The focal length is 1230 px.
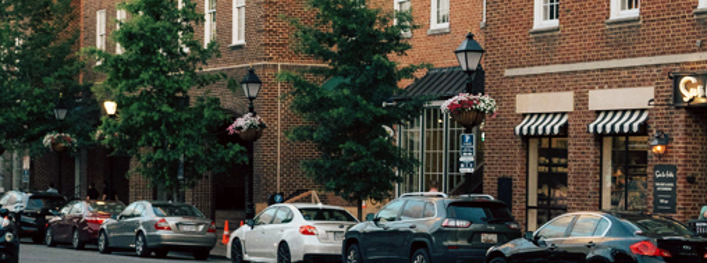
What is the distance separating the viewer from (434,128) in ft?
111

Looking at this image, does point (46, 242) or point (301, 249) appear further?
point (46, 242)

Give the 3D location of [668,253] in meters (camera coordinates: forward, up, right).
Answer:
(15.88, -1.57, 4.03)

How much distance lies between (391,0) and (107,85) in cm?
842

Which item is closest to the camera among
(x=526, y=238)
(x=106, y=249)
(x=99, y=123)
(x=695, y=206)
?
(x=526, y=238)

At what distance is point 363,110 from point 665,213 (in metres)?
6.36

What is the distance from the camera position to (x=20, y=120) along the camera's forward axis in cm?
4423

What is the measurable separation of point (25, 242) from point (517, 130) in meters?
17.2

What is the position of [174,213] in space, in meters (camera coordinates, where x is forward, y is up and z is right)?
(28.12, -1.87, -4.08)

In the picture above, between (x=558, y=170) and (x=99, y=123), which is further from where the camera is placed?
(x=99, y=123)

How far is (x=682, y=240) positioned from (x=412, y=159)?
36.1 feet

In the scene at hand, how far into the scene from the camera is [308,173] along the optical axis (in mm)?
26490

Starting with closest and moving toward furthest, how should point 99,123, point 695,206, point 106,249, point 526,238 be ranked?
point 526,238 < point 695,206 < point 106,249 < point 99,123

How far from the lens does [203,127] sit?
3281 centimetres

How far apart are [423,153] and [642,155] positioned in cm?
1083

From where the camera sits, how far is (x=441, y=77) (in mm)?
32464

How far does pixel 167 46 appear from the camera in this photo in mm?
32481

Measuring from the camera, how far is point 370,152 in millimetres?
25552

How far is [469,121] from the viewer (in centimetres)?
2252

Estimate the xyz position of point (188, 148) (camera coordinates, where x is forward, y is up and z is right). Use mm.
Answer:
(32066, -435, -4293)

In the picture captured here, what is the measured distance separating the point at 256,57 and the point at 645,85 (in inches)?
642

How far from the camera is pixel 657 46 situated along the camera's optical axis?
2302 cm

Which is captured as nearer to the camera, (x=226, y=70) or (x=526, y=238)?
(x=526, y=238)
